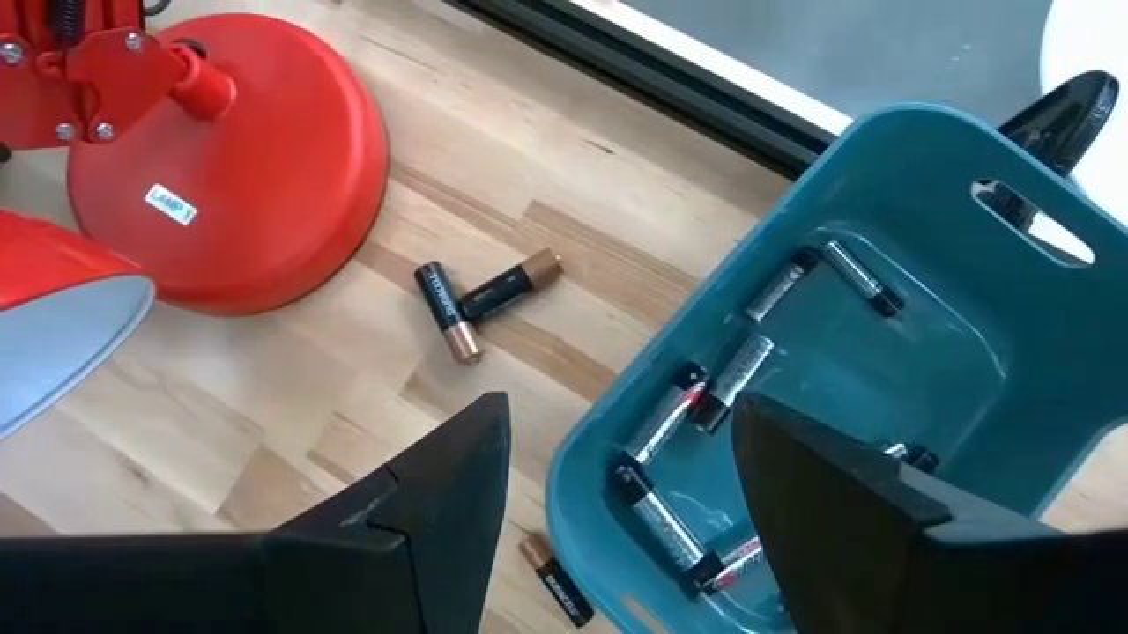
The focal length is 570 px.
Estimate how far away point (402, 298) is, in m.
0.278
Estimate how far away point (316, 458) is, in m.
0.267
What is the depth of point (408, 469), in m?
0.073
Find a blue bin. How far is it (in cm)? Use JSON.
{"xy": [980, 377], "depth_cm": 26.0}
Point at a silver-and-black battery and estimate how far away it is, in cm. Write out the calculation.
Pixel: (682, 395)
Opposite edges: (633, 458), (701, 368)
Size in the image = √((701 − 633)² + (458 − 368)²) = 113 px
Real size ≈ 5.1 cm
Distance = focal length × real size / size in the image = 570 × 5.1 / 113 = 25.7 cm
